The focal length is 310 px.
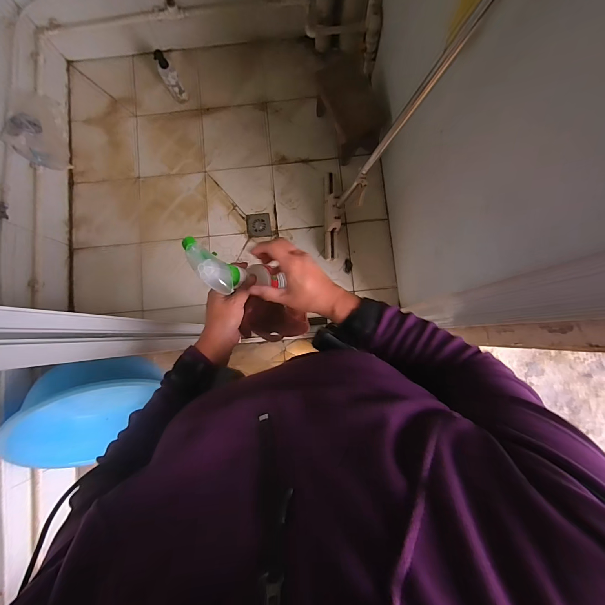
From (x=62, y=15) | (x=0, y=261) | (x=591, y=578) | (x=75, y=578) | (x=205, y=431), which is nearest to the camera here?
(x=591, y=578)

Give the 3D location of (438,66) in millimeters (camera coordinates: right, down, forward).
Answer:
(260, -452, 601)

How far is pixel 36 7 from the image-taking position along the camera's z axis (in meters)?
1.250

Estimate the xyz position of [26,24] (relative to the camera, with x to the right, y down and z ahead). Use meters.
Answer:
(-1.088, -1.096, 1.233)

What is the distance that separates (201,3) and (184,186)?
0.713 meters

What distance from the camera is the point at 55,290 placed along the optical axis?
1.285 m

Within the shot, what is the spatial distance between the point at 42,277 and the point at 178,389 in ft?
3.977

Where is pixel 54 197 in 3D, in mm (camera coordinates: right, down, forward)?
(-1044, -440, 1318)

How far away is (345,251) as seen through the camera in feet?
4.474

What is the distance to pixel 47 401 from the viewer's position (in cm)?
107.4

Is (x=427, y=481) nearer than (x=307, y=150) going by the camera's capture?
Yes

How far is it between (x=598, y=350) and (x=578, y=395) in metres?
1.284

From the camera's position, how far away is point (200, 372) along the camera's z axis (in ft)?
1.306

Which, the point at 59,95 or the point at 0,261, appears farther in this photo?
the point at 59,95

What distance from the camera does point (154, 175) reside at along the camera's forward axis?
4.701ft

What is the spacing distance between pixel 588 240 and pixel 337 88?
1101 mm

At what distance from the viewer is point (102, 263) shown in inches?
54.73

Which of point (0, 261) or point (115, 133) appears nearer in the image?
point (0, 261)

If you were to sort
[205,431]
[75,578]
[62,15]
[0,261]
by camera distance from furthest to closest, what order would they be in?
1. [62,15]
2. [0,261]
3. [205,431]
4. [75,578]

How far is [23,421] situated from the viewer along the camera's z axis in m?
1.017

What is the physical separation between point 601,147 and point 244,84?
147.0cm

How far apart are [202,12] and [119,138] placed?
0.634m

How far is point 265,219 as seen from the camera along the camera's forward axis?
1408mm
